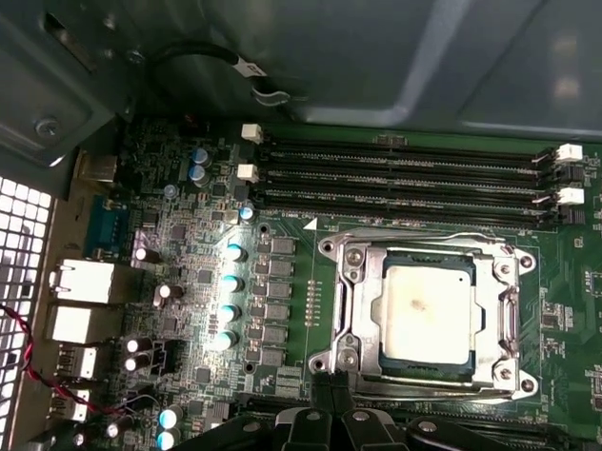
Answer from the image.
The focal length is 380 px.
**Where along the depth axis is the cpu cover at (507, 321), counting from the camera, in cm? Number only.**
16.8

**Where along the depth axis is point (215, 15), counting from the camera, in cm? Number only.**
13.2

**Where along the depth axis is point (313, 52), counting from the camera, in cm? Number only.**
14.8

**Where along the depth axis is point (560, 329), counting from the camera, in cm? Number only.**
17.2

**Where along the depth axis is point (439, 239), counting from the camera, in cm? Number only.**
18.1

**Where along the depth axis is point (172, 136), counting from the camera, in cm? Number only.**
20.0

